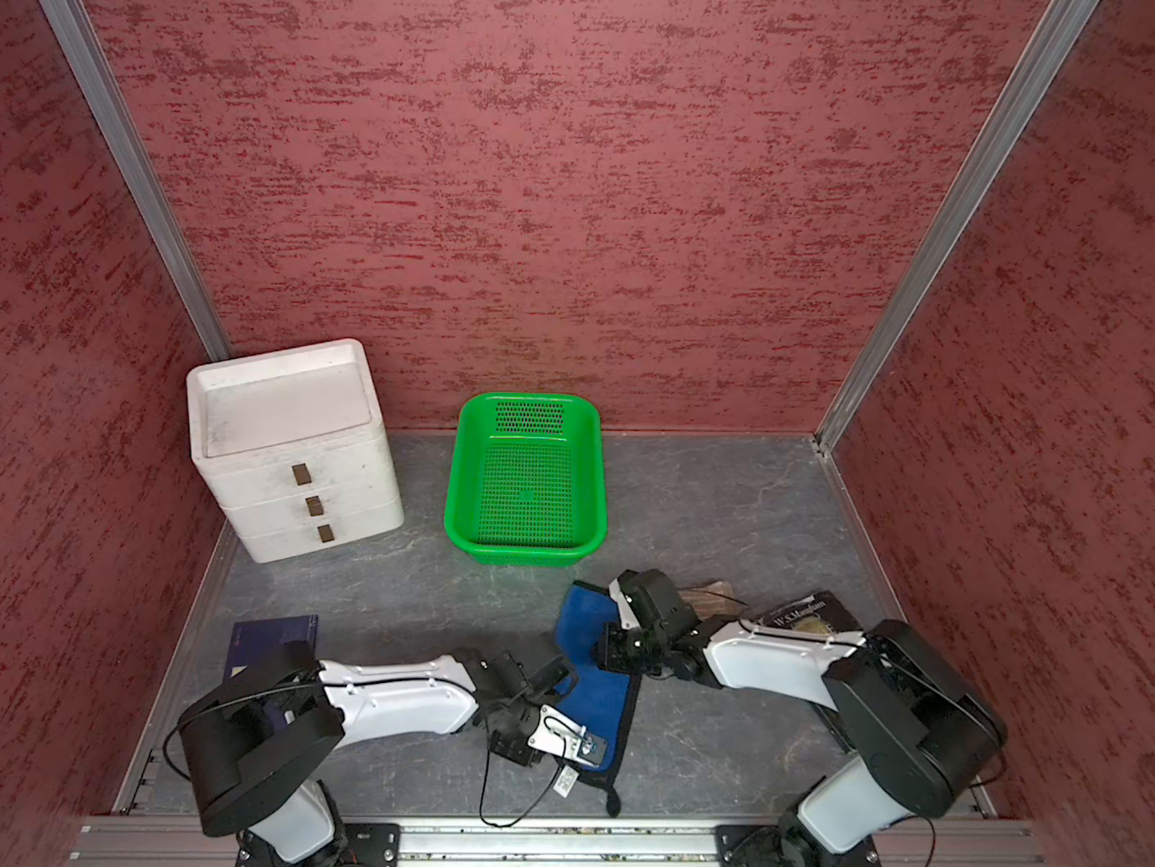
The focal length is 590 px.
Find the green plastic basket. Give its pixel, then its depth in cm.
(526, 474), 115.2 cm
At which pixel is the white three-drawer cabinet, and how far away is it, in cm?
(292, 442), 88.0 cm
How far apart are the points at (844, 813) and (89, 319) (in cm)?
105.4
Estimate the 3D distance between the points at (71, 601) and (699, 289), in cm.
103.1
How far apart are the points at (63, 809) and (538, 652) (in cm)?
62.7
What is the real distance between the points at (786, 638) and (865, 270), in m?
0.720
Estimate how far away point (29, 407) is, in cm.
67.9
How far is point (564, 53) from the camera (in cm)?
74.6
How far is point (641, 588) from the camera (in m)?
0.750
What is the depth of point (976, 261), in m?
0.879
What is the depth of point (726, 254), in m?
0.961
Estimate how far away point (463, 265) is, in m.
0.976
